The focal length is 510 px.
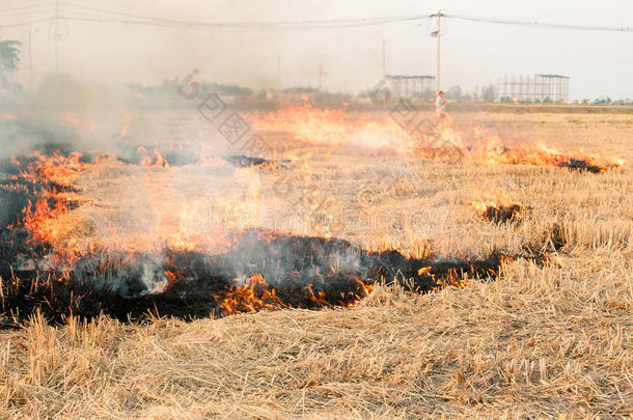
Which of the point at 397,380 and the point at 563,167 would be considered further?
the point at 563,167

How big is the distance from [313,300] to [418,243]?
1.95 metres

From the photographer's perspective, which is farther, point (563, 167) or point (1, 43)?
point (1, 43)

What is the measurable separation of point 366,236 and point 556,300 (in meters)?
3.16

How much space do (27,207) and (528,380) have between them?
321 inches

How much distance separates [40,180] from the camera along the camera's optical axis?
11258 millimetres

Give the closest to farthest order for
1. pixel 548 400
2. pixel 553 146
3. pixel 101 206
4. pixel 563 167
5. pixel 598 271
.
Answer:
pixel 548 400
pixel 598 271
pixel 101 206
pixel 563 167
pixel 553 146

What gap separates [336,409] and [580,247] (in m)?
4.71

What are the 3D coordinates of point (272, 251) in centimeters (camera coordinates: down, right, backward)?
(51, -54, -632)

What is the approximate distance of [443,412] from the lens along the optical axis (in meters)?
3.14

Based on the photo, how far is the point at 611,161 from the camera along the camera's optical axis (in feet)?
48.3

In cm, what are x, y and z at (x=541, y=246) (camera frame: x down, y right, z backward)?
(47, 293, -668)

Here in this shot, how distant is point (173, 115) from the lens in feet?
125

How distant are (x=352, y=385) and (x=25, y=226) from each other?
6.06 meters

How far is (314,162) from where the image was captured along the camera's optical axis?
53.4 ft

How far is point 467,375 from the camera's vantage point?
3.58 m

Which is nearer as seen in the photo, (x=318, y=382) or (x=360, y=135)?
(x=318, y=382)

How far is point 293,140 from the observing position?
2533cm

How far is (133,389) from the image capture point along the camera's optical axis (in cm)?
339

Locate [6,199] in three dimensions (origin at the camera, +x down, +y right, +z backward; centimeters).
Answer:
(-18, -533, -881)

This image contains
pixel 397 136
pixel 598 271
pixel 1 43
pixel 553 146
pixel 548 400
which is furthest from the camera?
pixel 1 43

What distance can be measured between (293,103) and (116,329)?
2168 centimetres

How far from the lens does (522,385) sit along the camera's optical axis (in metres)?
3.43
